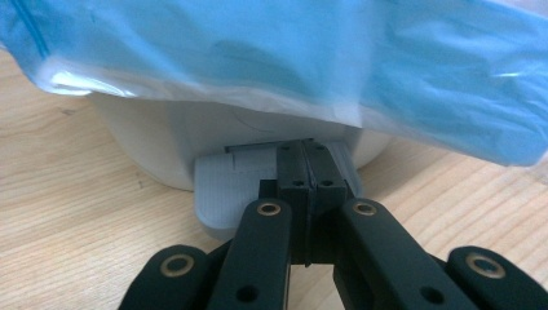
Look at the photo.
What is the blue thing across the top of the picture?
It is a blue plastic bag.
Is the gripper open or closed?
The gripper is closed.
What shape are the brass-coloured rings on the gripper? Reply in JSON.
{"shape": "round"}
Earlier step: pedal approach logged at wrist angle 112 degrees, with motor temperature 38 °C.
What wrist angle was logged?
The logged wrist angle was 112 degrees.
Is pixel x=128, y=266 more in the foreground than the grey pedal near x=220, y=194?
No
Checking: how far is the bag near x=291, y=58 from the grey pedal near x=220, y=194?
About 2 inches
